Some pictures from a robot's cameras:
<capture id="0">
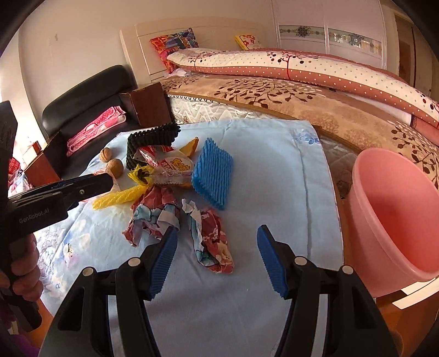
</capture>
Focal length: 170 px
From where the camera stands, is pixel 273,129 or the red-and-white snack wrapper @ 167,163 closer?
red-and-white snack wrapper @ 167,163
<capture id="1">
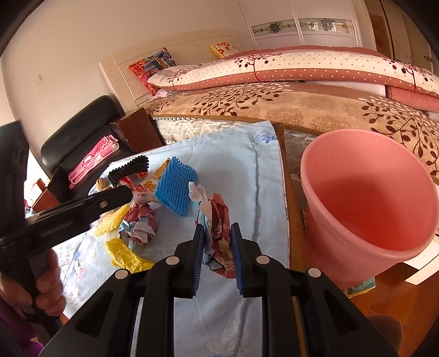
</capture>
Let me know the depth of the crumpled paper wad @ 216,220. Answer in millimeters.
121
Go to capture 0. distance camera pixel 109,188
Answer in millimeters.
144
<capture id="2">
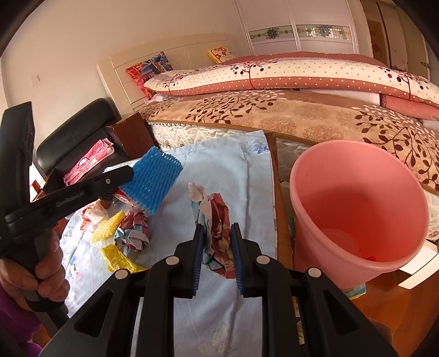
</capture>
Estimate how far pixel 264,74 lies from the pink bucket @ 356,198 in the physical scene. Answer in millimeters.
534
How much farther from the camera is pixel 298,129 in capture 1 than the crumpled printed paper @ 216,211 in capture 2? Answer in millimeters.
234
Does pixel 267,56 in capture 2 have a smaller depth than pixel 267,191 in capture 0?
No.
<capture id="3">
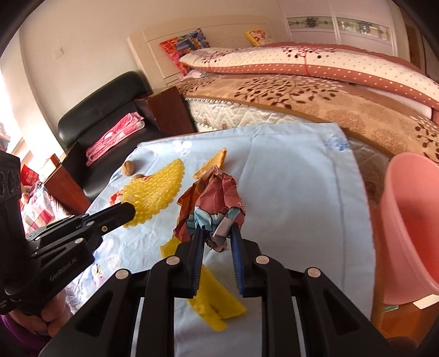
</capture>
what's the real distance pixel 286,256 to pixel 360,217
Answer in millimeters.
100
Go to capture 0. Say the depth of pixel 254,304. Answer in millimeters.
115
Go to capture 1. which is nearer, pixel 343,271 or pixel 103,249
pixel 343,271
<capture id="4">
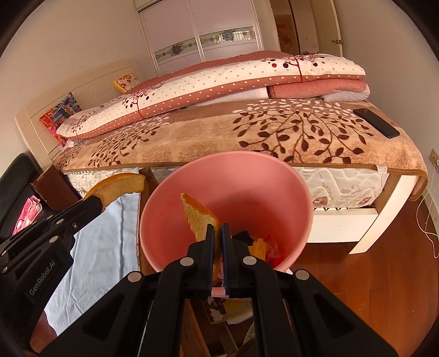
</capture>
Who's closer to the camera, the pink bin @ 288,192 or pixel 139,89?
pink bin @ 288,192
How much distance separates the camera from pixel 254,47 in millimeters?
1712
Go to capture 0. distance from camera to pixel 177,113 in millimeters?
864
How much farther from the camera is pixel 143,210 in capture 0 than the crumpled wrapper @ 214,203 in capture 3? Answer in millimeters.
30
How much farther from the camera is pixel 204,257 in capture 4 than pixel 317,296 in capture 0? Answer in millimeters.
29
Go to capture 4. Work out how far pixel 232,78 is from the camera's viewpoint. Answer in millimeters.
445
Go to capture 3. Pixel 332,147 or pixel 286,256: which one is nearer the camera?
pixel 286,256
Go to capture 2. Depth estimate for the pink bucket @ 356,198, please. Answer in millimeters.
255
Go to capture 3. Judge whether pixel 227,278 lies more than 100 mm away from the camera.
Yes.
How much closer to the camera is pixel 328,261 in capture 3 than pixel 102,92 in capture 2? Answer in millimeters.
943
